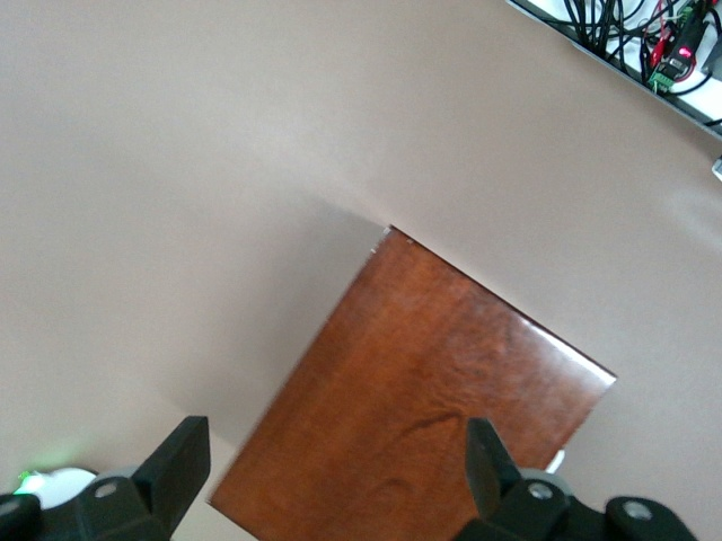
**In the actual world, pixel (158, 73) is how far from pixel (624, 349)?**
Approx. 79.5cm

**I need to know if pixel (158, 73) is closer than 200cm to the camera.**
Yes

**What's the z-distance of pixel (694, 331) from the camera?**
Approx. 60.2cm

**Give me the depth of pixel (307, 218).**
Approx. 64.7cm

